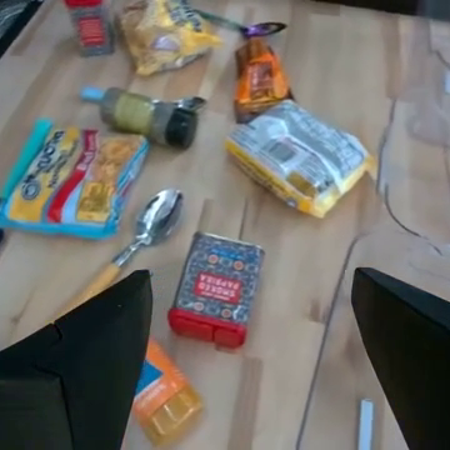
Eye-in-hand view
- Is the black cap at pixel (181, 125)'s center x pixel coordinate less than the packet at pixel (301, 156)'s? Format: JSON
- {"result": "yes"}
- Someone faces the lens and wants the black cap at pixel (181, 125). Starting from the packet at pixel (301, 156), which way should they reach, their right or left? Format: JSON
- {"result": "right"}
